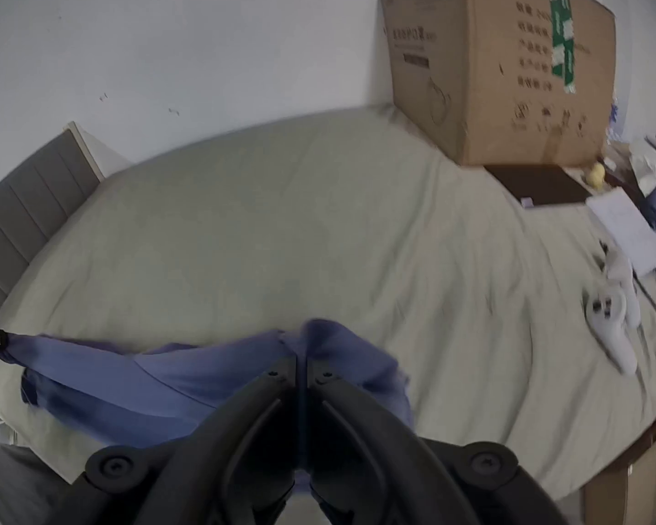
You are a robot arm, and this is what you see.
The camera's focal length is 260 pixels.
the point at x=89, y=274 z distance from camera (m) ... 0.425
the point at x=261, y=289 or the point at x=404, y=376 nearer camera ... point at x=404, y=376
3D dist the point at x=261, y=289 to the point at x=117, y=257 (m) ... 0.389
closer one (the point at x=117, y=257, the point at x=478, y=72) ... point at x=478, y=72
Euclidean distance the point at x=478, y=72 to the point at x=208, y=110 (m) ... 0.994
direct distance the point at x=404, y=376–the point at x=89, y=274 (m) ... 0.649
